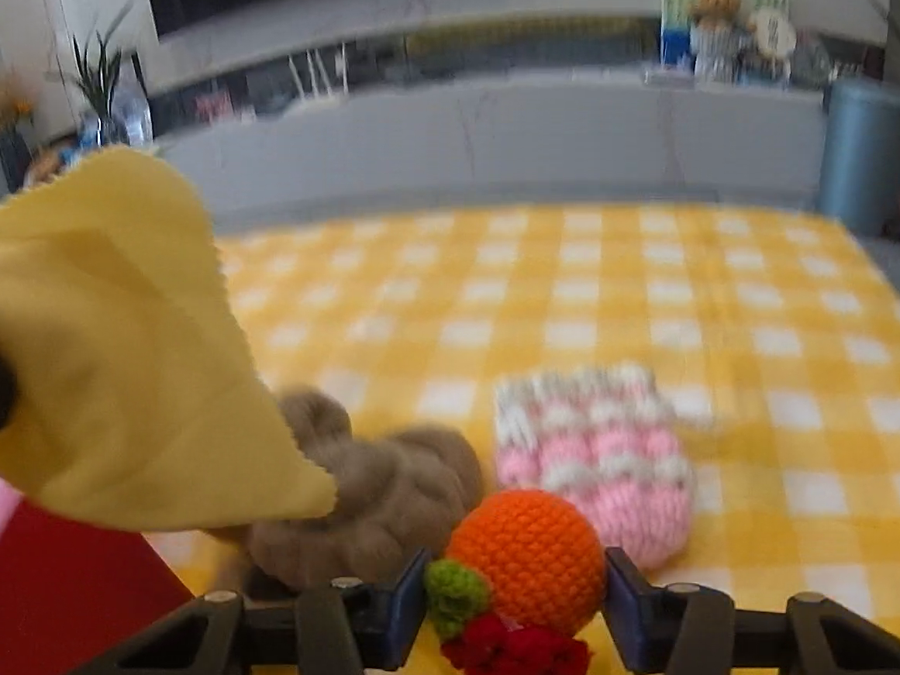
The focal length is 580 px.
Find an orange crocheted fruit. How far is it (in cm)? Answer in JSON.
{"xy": [532, 545], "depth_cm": 10.9}
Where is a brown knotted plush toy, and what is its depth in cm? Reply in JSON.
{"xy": [407, 486], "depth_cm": 19.3}
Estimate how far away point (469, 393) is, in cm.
29.8
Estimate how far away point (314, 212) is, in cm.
157.6
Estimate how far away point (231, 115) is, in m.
1.617
